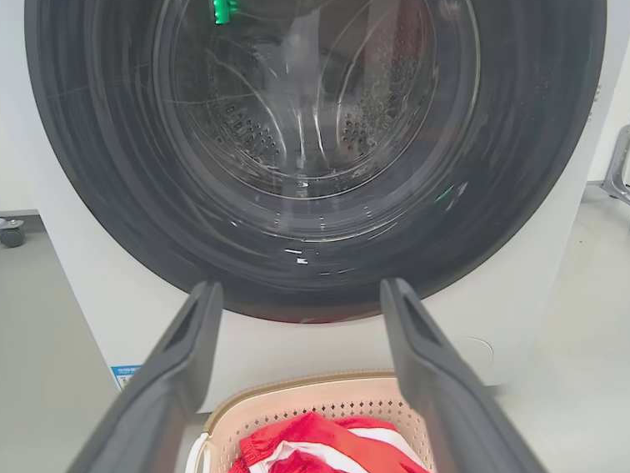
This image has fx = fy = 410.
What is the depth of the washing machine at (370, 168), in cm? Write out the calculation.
True size ≈ 55.1 cm
Edges: (26, 168), (587, 168)
Size in pixels = 587 - 26 = 561 px
Distance from the camera = focal length * true size / size in pixels = 410 * 55.1 / 561 = 40.3 cm
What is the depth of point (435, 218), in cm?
39.2
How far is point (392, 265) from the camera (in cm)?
40.5
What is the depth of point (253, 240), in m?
0.41
